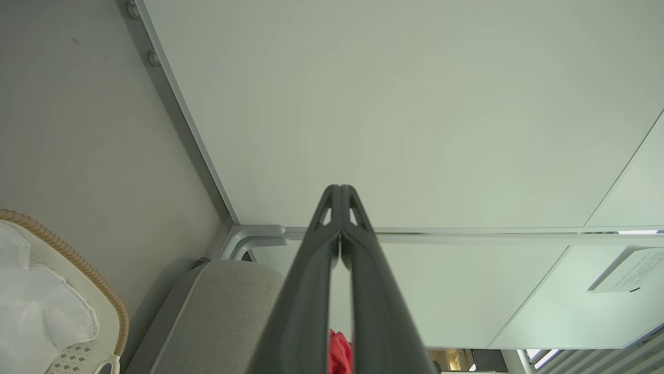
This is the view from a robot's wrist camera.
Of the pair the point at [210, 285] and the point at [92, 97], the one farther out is the point at [210, 285].
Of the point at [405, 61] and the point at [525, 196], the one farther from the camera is the point at [525, 196].
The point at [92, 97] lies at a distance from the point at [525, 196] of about 108.5 cm.
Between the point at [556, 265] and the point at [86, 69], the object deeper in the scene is the point at [556, 265].
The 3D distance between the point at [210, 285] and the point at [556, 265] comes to 111.1 cm.
